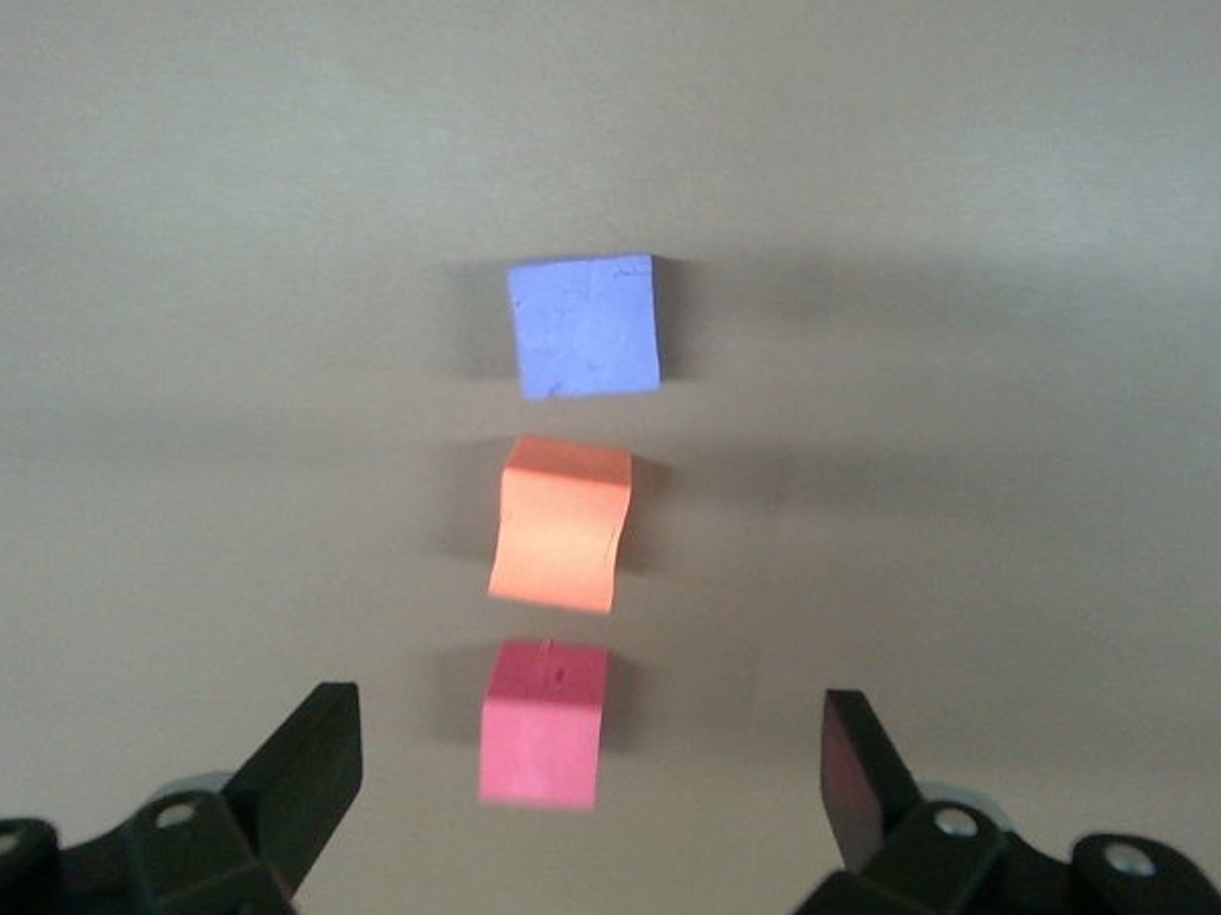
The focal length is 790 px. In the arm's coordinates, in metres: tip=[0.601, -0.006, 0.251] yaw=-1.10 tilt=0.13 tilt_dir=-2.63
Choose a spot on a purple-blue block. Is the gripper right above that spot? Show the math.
Purple-blue block: at (584, 312)
Going straight down, the gripper lands at: (618, 460)
Gap right in the image ≈ -0.012 m
Gap up in the image ≈ 0.076 m
Image right, in the arm's axes = (cos(yaw), sin(yaw)) = (cos(-1.10), sin(-1.10)) = (0.454, -0.891)
Image up, in the arm's axes = (-sin(yaw), cos(yaw)) = (0.891, 0.454)
Move = gap right × image right + gap up × image up = -0.012 × (0.454, -0.891) + 0.076 × (0.891, 0.454) = (0.062, 0.045) m
Target = tip + move = (0.601, -0.006) + (0.062, 0.045) = (0.663, 0.039) m
Distance to move = √(0.062² + 0.045²) = 0.077 m
Lined up (within 0.02 m)? 0.077 ≥ 0.02, so no
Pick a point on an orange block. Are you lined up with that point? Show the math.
Orange block: at (565, 490)
Going straight down, the gripper lands at: (618, 460)
Gap right in the image ≈ -0.023 m
Gap up in the image ≈ -0.006 m
Image right, in the arm's axes = (cos(yaw), sin(yaw)) = (cos(-1.10), sin(-1.10)) = (0.454, -0.891)
Image up, in the arm's axes = (-sin(yaw), cos(yaw)) = (0.891, 0.454)
Move = gap right × image right + gap up × image up = -0.023 × (0.454, -0.891) + (-0.006) × (0.891, 0.454) = (-0.016, 0.018) m
Target = tip + move = (0.601, -0.006) + (-0.016, 0.018) = (0.585, 0.012) m
Distance to move = √((-0.016)² + 0.018²) = 0.024 m
Lined up (within 0.02 m)? 0.024 ≥ 0.02, so no
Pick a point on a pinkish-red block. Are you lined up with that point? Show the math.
Pinkish-red block: at (543, 703)
Going straight down, the gripper lands at: (618, 460)
Gap right in the image ≈ -0.040 m
Gap up in the image ≈ -0.119 m
Image right, in the arm's axes = (cos(yaw), sin(yaw)) = (cos(-1.10), sin(-1.10)) = (0.454, -0.891)
Image up, in the arm's axes = (-sin(yaw), cos(yaw)) = (0.891, 0.454)
Move = gap right × image right + gap up × image up = -0.040 × (0.454, -0.891) + (-0.119) × (0.891, 0.454) = (-0.124, -0.018) m
Target = tip + move = (0.601, -0.006) + (-0.124, -0.018) = (0.477, -0.024) m
Distance to move = √((-0.124)² + (-0.018)²) = 0.125 m
Lined up (within 0.02 m)? 0.125 ≥ 0.02, so no
